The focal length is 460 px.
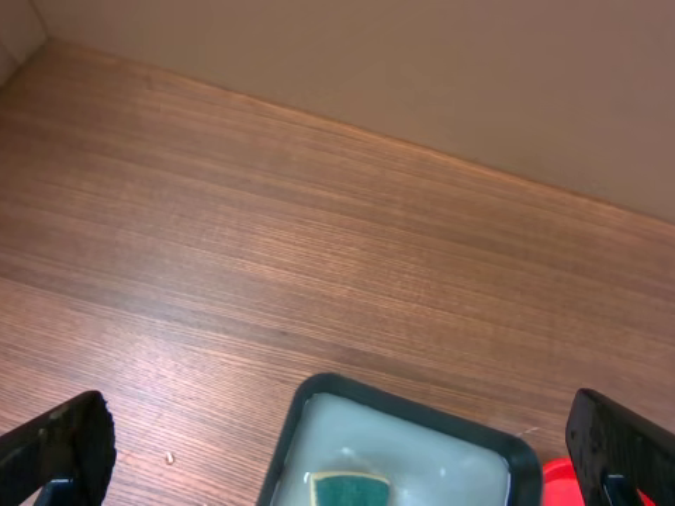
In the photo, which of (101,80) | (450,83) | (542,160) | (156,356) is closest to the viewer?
(156,356)

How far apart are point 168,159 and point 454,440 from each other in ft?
1.238

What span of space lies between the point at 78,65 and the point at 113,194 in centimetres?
18.9

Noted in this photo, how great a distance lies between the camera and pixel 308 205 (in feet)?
1.487

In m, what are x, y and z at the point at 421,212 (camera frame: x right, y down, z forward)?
(0.084, -0.040, 0.459)

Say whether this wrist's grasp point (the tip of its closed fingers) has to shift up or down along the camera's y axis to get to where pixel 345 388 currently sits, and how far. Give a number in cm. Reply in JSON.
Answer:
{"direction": "down", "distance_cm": 7.5}

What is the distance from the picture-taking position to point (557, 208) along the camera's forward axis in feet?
1.553

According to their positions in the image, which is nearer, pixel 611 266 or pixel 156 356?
pixel 156 356

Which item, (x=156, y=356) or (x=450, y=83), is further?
(x=450, y=83)

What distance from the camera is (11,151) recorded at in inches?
18.03

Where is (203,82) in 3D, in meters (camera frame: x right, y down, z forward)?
(-0.152, -0.194, 0.518)

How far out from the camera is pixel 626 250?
45.6 centimetres

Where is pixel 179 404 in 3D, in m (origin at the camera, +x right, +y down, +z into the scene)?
(-0.125, 0.120, 0.362)

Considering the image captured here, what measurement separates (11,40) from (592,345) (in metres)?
0.667

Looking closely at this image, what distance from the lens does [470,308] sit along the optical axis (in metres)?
0.416

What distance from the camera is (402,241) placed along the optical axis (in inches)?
17.45

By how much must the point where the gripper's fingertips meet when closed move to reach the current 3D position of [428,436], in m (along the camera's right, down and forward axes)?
(0.072, 0.112, 0.265)

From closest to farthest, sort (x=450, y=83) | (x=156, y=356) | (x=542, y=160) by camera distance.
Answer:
(x=156, y=356) → (x=450, y=83) → (x=542, y=160)

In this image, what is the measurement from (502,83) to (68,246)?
1.375 ft

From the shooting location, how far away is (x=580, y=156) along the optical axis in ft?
1.465

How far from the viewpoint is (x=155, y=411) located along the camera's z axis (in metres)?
0.358

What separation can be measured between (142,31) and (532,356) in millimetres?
507

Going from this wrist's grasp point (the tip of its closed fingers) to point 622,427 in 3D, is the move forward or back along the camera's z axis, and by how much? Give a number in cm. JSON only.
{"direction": "back", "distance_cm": 1.8}

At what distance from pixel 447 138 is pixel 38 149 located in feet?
1.376

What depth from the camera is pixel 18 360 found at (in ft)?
1.204

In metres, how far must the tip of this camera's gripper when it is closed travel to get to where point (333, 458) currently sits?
0.281
